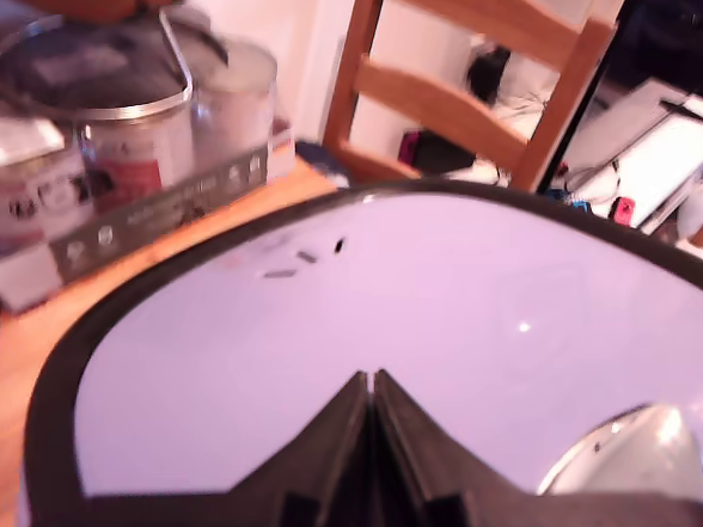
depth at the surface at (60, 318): 17.5 in.
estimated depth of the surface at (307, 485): 3.2 in.
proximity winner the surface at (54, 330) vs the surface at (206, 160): The surface at (54, 330).
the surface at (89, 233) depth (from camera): 18.3 in.
